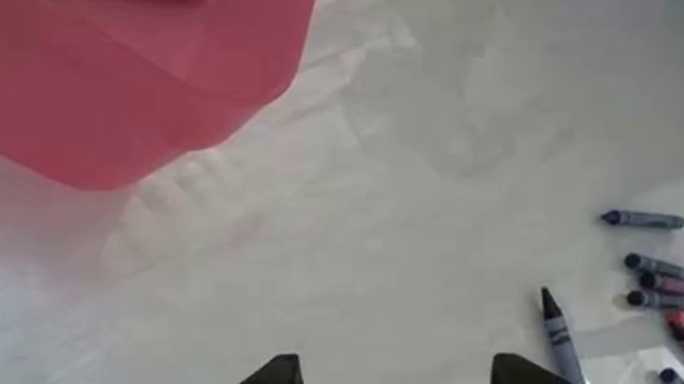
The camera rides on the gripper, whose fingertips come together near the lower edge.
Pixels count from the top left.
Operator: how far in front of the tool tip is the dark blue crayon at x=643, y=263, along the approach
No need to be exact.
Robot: ~21 centimetres
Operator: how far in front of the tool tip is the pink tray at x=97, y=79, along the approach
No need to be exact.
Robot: ~2 centimetres
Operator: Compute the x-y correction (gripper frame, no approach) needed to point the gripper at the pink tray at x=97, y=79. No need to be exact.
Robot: Left 5 centimetres, up 5 centimetres
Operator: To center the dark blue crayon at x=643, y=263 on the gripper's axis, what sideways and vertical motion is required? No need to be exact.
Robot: Right 15 centimetres, down 5 centimetres
